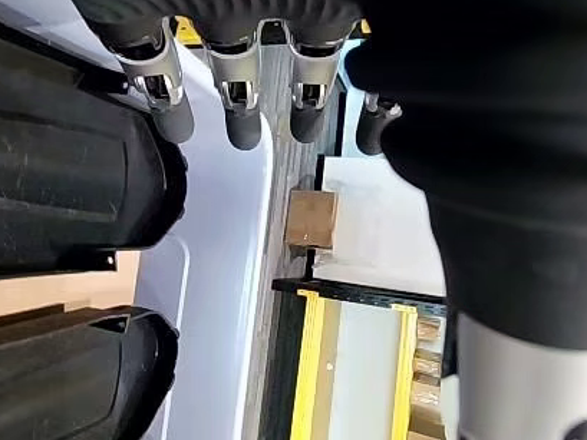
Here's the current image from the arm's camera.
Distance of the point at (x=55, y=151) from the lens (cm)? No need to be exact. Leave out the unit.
31
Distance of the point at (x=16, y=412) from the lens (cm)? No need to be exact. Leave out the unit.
30
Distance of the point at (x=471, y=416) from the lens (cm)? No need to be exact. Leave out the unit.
8
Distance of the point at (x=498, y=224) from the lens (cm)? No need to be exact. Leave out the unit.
6
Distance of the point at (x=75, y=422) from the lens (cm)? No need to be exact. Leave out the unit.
34
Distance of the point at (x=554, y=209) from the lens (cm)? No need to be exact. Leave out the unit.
6
